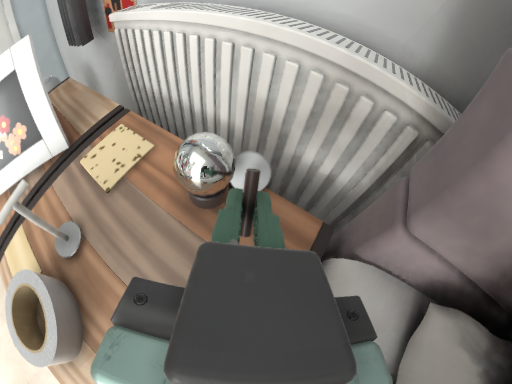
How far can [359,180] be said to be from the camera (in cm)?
29.7

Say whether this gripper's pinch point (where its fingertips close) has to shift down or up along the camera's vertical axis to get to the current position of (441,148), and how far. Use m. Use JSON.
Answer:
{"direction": "up", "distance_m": 0.040}

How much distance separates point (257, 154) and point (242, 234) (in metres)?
0.108

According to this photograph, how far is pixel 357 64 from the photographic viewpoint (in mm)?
172

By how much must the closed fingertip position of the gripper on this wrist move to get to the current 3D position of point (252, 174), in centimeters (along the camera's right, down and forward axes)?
(0.4, -1.8, -2.9)

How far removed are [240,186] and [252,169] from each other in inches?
3.97

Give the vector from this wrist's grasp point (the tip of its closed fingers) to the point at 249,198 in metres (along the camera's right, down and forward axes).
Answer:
(0.001, -0.001, -0.023)

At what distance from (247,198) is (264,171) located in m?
0.098

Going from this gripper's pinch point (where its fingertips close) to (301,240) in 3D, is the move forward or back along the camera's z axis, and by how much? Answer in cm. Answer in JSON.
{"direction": "forward", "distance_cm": 6.6}

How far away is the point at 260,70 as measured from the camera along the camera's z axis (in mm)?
244

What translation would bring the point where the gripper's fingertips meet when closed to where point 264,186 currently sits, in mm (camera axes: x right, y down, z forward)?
(16, -12, 76)

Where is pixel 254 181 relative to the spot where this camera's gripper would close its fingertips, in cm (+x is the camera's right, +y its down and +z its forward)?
(0.5, -1.3, -2.7)

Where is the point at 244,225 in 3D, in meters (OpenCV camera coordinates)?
(-0.009, 0.025, 0.153)

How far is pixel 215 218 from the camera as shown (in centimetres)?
23.6

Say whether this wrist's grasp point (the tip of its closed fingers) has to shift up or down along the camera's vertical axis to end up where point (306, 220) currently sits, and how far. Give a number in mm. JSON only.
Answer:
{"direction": "down", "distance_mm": 30}

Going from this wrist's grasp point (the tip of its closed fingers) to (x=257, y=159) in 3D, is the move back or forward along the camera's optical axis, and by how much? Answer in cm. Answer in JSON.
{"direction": "forward", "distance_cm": 6.5}

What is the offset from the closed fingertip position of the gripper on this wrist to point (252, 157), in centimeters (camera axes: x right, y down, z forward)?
(0.2, -4.5, 6.4)

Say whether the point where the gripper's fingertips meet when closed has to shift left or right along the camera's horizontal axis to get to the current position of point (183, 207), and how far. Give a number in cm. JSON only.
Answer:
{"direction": "left", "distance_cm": 8.2}

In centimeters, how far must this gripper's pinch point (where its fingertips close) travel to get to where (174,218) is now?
11.2

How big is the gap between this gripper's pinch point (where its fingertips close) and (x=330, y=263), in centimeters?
12.3
